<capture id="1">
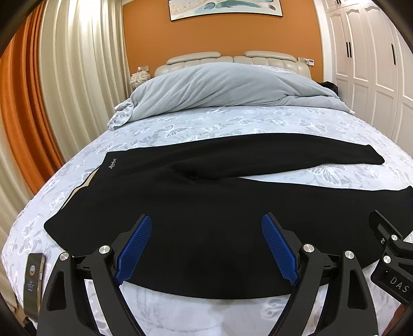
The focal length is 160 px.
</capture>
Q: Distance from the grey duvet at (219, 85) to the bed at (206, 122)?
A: The Euclidean distance from the bed at (206, 122) to the grey duvet at (219, 85) measures 28.6 centimeters.
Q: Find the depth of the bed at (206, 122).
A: The bed at (206, 122) sits 63.4 centimeters from the camera.
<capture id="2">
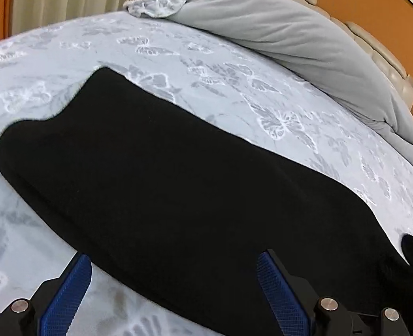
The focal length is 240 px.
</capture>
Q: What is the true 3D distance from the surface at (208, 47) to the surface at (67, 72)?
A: The 3D distance between the surface at (208, 47) and the surface at (67, 72) comes to 42.7 centimeters.
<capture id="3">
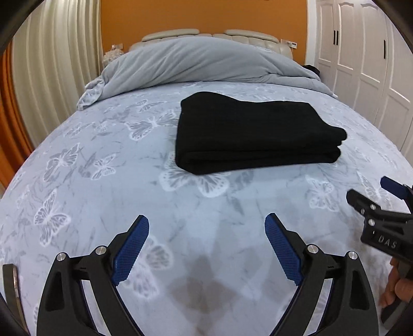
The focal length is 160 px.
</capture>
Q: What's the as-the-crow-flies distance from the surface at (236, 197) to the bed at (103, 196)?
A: The vector from the surface at (236, 197) to the bed at (103, 196) has a length of 18.5 centimeters.
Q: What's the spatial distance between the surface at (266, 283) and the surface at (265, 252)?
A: In the real scene, the surface at (266, 283) and the surface at (265, 252) are separated by 3.4 centimeters, point to point.
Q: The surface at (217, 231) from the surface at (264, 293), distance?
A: The distance from the surface at (217, 231) to the surface at (264, 293) is 8.2 centimeters.
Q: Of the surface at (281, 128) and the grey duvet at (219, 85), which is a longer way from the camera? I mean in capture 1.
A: Comparing how far the surface at (281, 128) and the grey duvet at (219, 85) are from the camera, the farther is the grey duvet at (219, 85).
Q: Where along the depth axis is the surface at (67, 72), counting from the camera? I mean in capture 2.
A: The surface at (67, 72) appears at a camera distance of 28.8 centimeters.
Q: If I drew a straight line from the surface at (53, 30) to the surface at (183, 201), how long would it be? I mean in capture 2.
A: The 3D distance between the surface at (53, 30) and the surface at (183, 201) comes to 50.5 centimeters.
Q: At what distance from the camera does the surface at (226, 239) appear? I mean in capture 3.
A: Looking through the camera, the surface at (226, 239) is about 15.3 centimeters away.
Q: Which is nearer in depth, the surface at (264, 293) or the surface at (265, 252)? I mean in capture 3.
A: Between the surface at (264, 293) and the surface at (265, 252), the lens is nearest to the surface at (264, 293).
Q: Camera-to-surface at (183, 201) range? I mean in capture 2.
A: In camera coordinates, the surface at (183, 201) has a depth of 18.9 centimeters.
